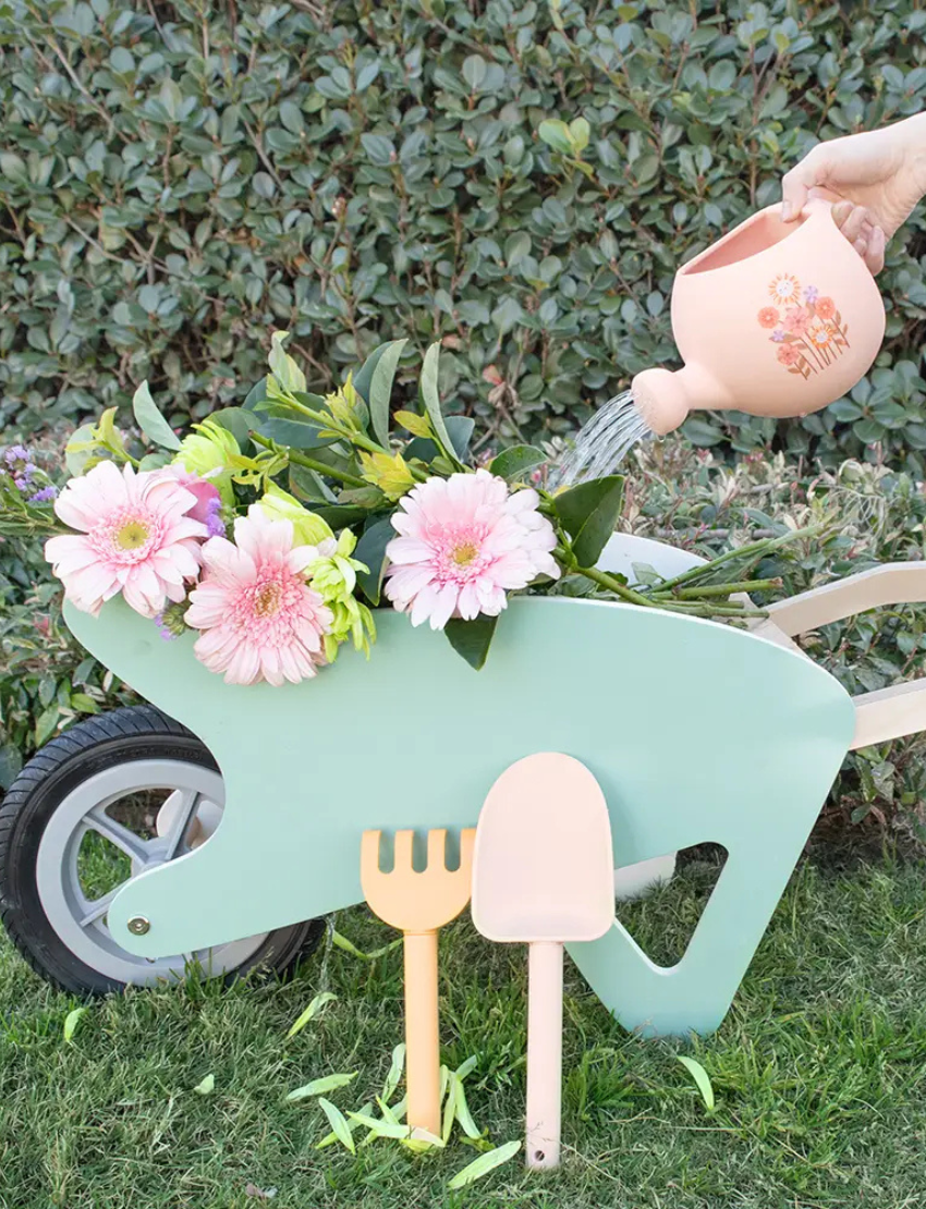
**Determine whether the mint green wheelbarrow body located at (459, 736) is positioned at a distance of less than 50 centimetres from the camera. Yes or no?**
No.

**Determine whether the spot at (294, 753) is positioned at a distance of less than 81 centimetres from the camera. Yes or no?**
No.

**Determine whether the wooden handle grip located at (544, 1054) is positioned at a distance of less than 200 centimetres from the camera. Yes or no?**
Yes.

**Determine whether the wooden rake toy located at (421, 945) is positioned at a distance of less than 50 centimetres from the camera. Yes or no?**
No.

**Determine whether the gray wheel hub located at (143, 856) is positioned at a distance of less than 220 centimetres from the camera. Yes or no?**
Yes.

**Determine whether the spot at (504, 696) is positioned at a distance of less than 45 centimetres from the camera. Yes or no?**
No.

